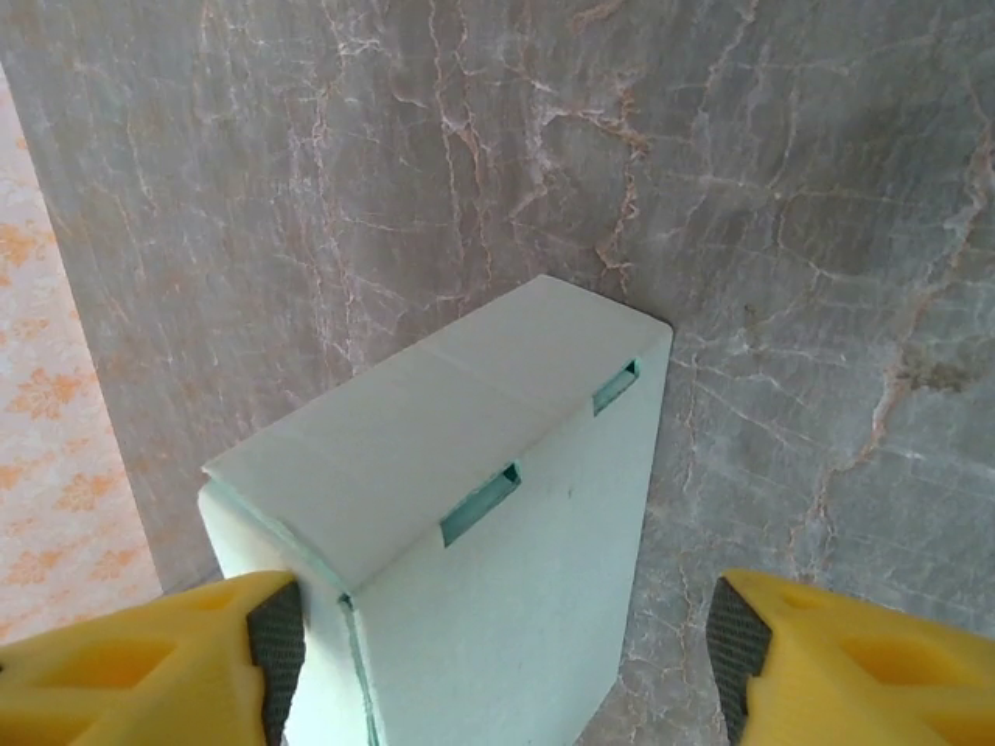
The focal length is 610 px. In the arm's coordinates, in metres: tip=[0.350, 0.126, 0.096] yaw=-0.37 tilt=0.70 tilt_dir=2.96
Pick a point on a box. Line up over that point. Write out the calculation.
Box: pixel (467, 560)
Going straight down, the gripper lands at: (723, 370)
Gap right in the image: about -0.012 m
Gap up in the image: about -0.003 m
Image right, in the arm's axes = (cos(yaw), sin(yaw)) = (cos(-0.37), sin(-0.37)) = (0.932, -0.362)
Image up, in the arm's axes = (-sin(yaw), cos(yaw)) = (0.362, 0.932)
Move = gap right * image right + gap up * image up = -0.012 * (0.932, -0.362) + (-0.003) * (0.362, 0.932) = (-0.012, 0.002) m
New position = tip + move = (0.350, 0.126) + (-0.012, 0.002) = (0.338, 0.128) m
Length of the move = sqrt((-0.012)^2 + 0.002^2) = 0.012 m
Already lined up (within 0.02 m)? 0.012 < 0.02, so yes
